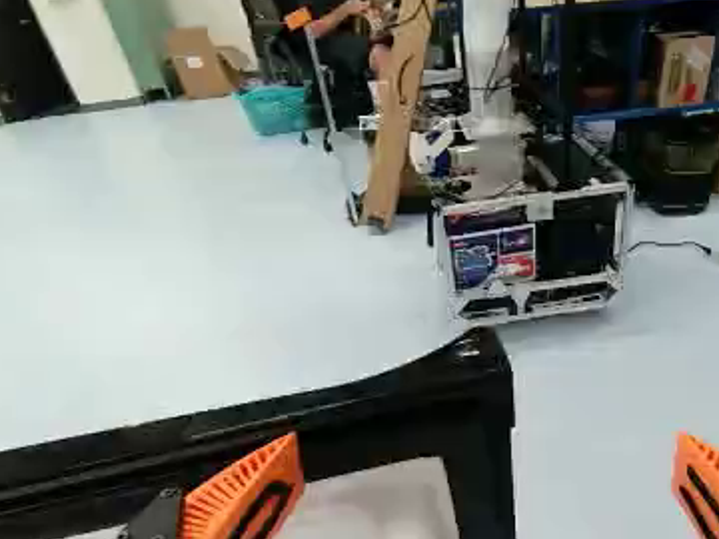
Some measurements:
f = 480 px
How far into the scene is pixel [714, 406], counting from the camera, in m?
1.01
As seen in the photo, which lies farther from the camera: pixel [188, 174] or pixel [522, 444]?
pixel [188, 174]
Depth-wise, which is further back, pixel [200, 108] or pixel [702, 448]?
pixel [200, 108]
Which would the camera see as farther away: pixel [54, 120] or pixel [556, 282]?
pixel [54, 120]
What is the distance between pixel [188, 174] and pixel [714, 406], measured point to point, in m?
3.38
